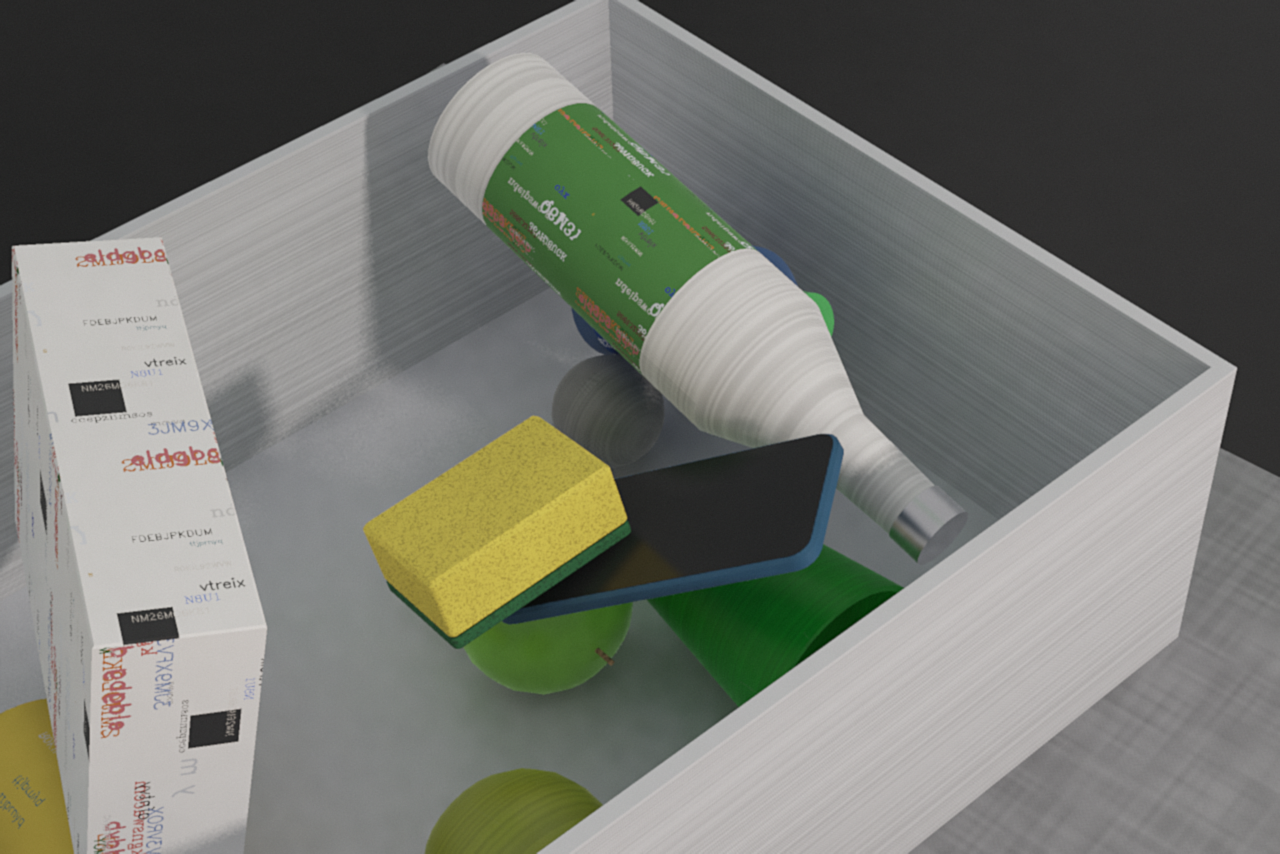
Give me the range from the camera to the bottle at (670, 284). I need it in centimeters. Answer: roughly 95.7 cm
Identify the one closer to the camera: pixel (219, 331) or the phone at (708, 527). Answer: the phone at (708, 527)
Distance between the bottle at (670, 284) and the ball at (609, 409) please
I need it in centimeters. Answer: roughly 13.5 cm
Could you estimate how far the ball at (609, 409) is from the camera? I need it in centimeters. Answer: roughly 107.9 cm
Kindly provide the distance between the phone at (708, 527) and the sponge at (497, 530). I need it in centimeters. Answer: roughly 8.7 cm
Would you say the sponge at (497, 530) or pixel (96, 594) is farther from the camera? Answer: the sponge at (497, 530)
how far is pixel (333, 662) from pixel (965, 307) in real life
I need it in centimeters. Answer: roughly 33.8 cm
